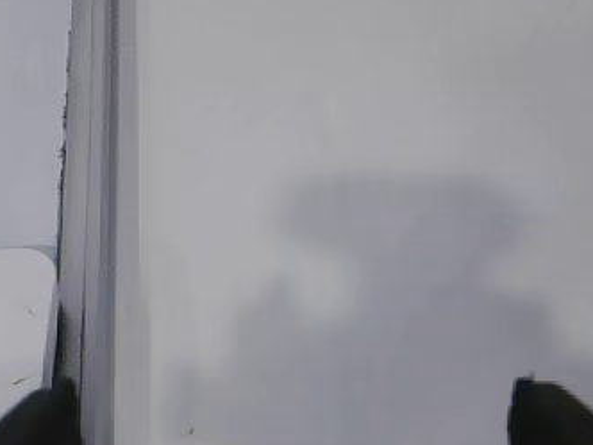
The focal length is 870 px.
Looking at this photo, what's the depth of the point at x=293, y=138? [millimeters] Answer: 405 mm.
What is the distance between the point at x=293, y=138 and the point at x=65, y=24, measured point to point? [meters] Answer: 0.130 m.
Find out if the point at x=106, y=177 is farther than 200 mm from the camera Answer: Yes.
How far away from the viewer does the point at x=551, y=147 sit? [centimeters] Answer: 40.5 cm.
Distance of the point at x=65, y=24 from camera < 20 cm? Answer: No.
